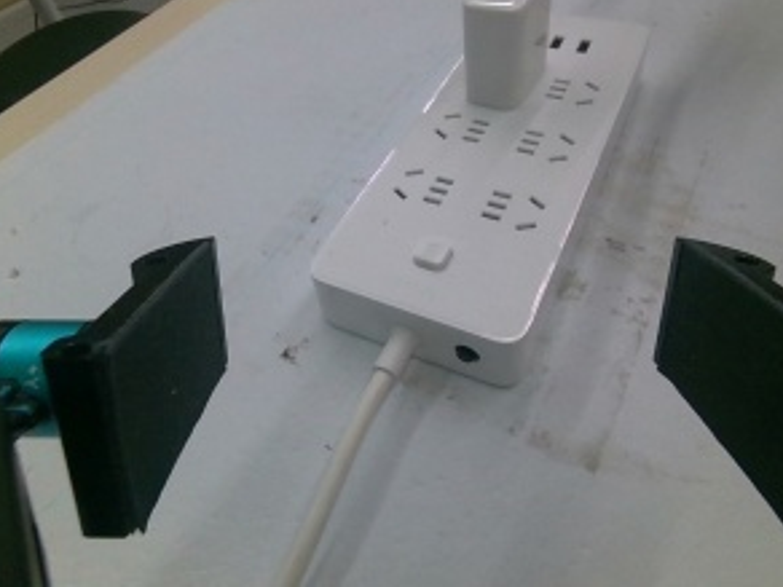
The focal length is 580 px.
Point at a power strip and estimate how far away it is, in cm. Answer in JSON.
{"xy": [449, 242], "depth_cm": 22.3}
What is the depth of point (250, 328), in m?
0.24
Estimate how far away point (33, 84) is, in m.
0.90
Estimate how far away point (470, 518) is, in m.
0.18
